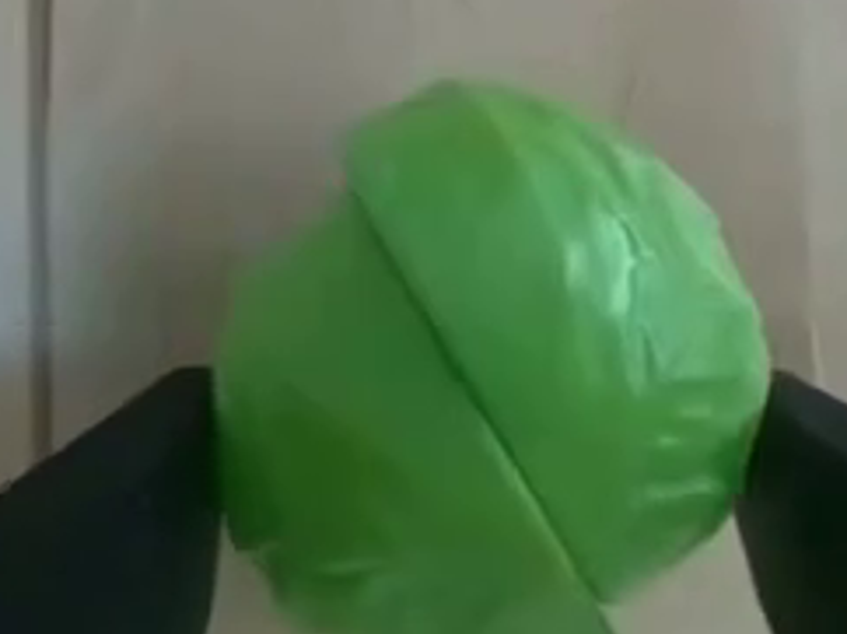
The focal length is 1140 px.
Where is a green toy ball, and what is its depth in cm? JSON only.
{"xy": [491, 355], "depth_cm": 8.5}
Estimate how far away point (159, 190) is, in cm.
12.2
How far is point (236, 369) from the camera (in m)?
0.093
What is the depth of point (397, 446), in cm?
8.6
